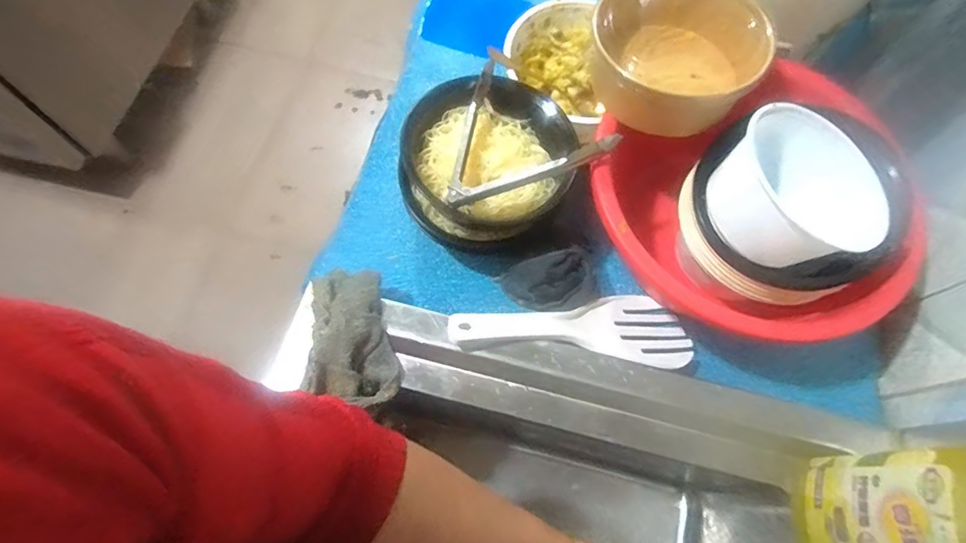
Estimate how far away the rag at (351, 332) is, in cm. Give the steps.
Endpoints: (367, 270), (367, 410)
True size ~ 12.7 cm
Size in the image = 410 - 270 = 140 px
Focal length ~ 520 px
Depth = focal length * true size / size in the image = 520 * 12.7 / 140 = 47.2 cm
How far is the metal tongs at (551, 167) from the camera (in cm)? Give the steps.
Endpoints: (480, 76), (619, 142)
True size ~ 14.8 cm
Size in the image = sqrt((619 - 480)**2 + (142 - 76)**2) = 154 px
Depth = focal length * true size / size in the image = 520 * 14.8 / 154 = 50.0 cm
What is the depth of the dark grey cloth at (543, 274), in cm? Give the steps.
Endpoints: (503, 291), (592, 268)
True size ~ 9.3 cm
Size in the image = sqrt((592 - 503)**2 + (291 - 268)**2) = 92 px
Depth = focal length * true size / size in the image = 520 * 9.3 / 92 = 52.6 cm
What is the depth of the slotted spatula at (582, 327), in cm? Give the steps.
Endpoints: (448, 319), (693, 342)
True size ~ 23.9 cm
Size in the image = sqrt((693 - 448)**2 + (342 - 319)**2) = 246 px
Depth = focal length * true size / size in the image = 520 * 23.9 / 246 = 50.5 cm
